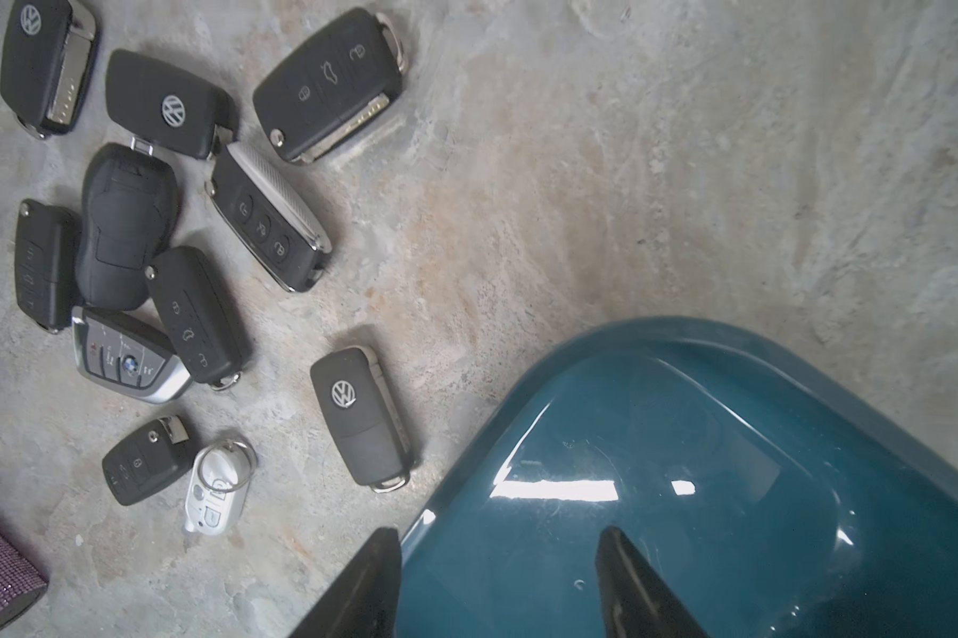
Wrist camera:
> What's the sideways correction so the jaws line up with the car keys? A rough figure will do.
Left: 185 mm.
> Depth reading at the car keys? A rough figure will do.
178 mm.
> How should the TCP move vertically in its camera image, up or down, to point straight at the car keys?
Up.
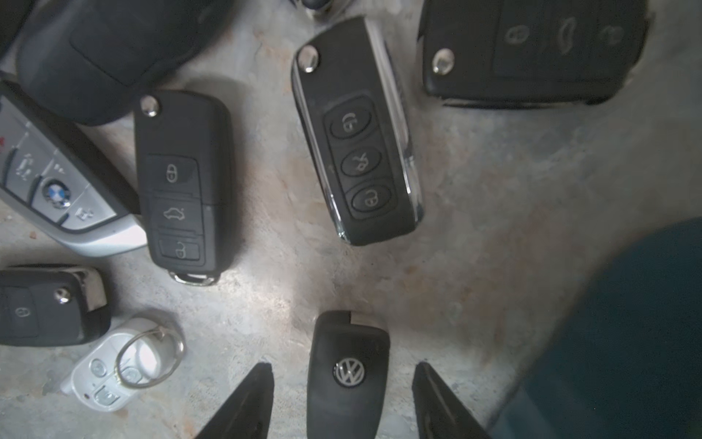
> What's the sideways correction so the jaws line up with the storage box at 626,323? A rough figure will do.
Right: 103 mm.
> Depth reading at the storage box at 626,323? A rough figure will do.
89 mm.
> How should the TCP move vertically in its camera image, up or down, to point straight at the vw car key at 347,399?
Down.
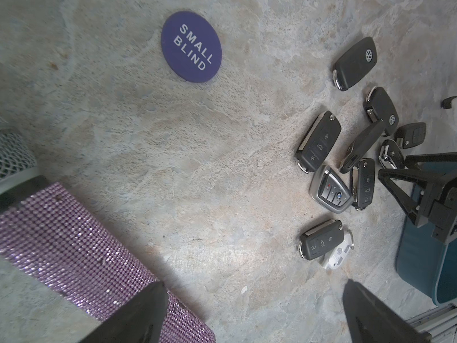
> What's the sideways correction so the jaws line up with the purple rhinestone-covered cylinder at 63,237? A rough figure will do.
Left: 109 mm.
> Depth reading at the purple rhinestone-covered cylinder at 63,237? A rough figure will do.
108 mm.
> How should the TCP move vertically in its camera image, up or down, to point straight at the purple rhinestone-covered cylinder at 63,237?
Up.
